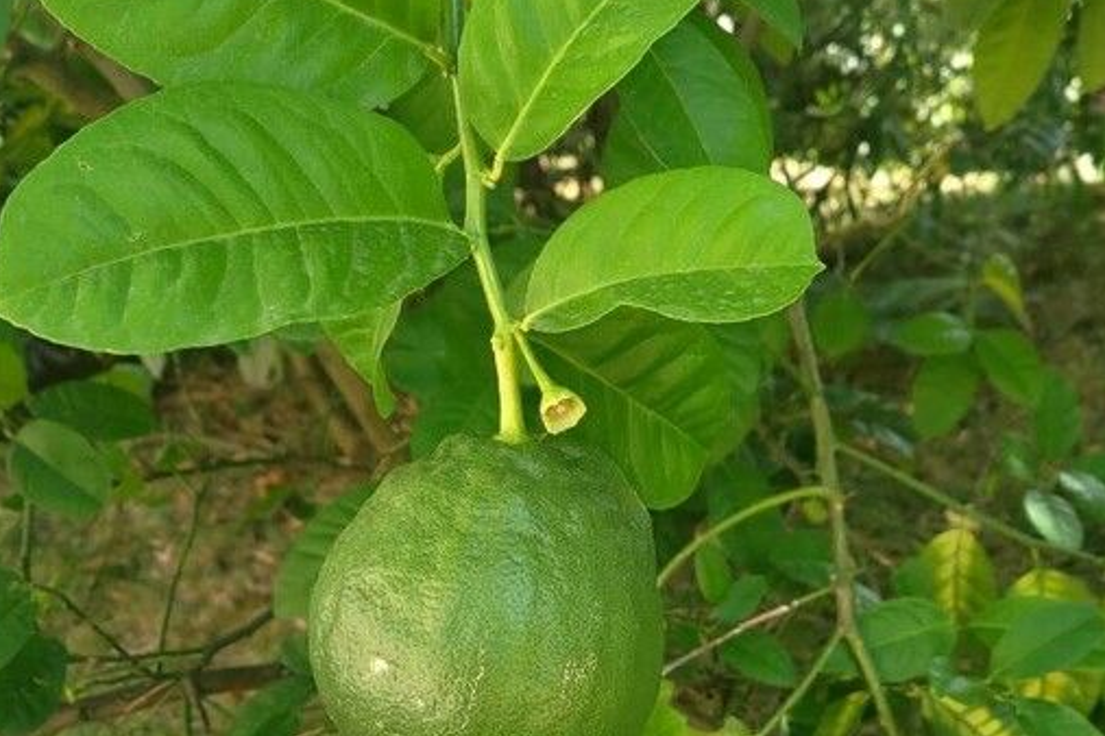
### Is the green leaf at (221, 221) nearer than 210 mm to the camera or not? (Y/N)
N

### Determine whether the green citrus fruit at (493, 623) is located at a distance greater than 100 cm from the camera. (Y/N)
N

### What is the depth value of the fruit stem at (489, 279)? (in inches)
17.2 in

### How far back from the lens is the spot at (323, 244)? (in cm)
41.9 cm

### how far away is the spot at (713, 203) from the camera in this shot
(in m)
0.425 m

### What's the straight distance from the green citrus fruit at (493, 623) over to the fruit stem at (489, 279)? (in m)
0.076 m

